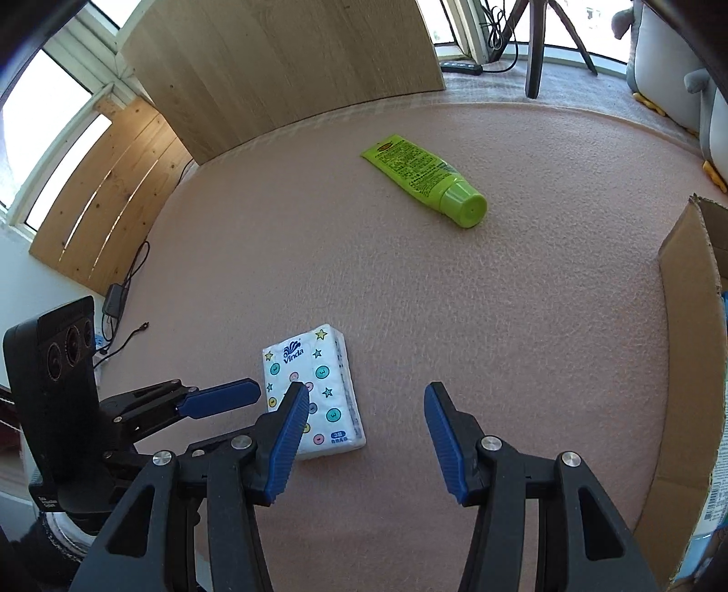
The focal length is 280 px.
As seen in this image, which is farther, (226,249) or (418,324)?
(226,249)

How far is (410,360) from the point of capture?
16.4 cm

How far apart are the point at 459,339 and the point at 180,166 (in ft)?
2.44

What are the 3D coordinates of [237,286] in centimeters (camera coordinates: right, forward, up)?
(-12.6, 25.4, 2.9)

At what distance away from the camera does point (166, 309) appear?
0.31 meters

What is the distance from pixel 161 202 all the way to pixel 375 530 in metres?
0.73

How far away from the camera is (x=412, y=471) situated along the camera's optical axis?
0.14 metres

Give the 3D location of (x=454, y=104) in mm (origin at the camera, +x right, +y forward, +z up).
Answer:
(101, 238, 238)

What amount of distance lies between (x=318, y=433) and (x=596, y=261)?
201mm

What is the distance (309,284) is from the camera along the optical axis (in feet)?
0.71

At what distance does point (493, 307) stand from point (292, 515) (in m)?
0.19

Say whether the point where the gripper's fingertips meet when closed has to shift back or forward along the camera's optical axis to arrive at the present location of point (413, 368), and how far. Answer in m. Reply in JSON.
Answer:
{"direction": "forward", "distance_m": 0.032}

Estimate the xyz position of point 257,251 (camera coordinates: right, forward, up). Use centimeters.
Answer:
(-10.8, 26.2, 6.5)

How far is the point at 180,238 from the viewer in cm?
37.3

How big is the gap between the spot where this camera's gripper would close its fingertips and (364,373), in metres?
0.04

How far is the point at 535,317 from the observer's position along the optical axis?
142mm

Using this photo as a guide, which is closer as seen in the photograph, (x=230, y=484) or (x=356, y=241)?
(x=230, y=484)

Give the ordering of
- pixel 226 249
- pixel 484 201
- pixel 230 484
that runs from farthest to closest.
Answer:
pixel 226 249, pixel 484 201, pixel 230 484

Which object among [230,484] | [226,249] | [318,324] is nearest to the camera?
[230,484]

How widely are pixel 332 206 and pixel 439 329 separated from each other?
6.00 inches

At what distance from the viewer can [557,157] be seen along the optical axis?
168 millimetres

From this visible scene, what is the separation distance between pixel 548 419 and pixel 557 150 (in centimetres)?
21.8

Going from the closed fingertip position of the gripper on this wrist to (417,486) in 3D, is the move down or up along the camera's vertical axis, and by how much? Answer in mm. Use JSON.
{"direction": "down", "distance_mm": 58}

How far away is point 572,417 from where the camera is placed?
4.48 inches

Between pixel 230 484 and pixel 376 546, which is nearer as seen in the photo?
pixel 230 484

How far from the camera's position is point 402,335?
17.1cm

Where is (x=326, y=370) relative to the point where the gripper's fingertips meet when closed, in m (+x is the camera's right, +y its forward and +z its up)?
(-0.022, 0.024, 0.006)
